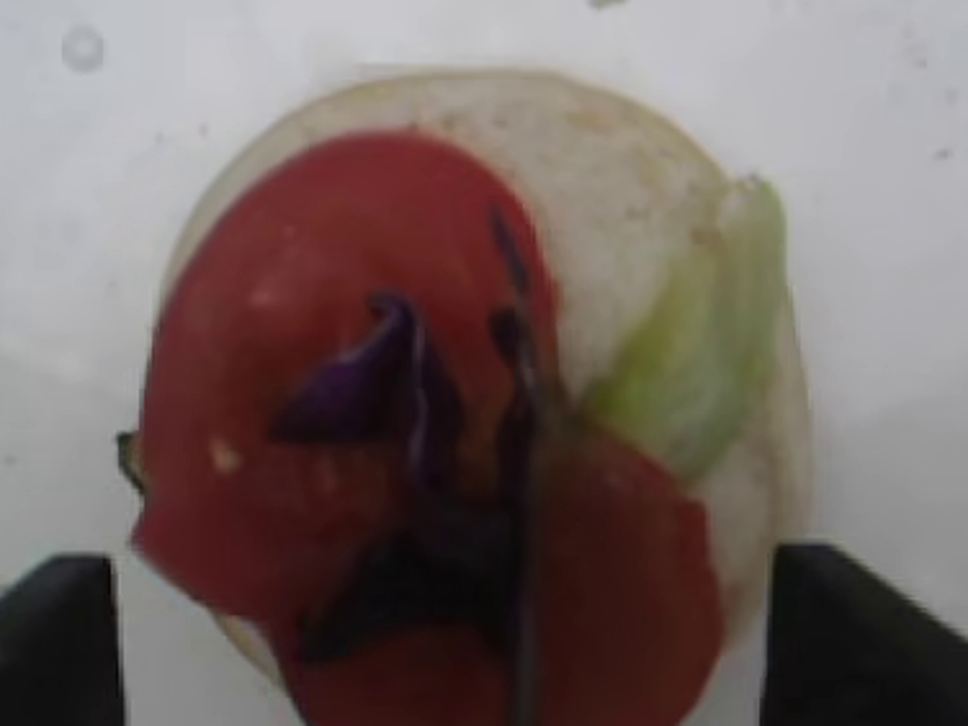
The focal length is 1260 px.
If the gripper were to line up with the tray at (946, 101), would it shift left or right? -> right
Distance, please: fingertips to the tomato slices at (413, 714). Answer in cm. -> 4.3
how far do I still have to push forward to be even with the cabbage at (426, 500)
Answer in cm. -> 3.5
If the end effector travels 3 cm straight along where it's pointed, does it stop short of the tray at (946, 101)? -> Yes.
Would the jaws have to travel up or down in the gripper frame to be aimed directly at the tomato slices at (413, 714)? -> down
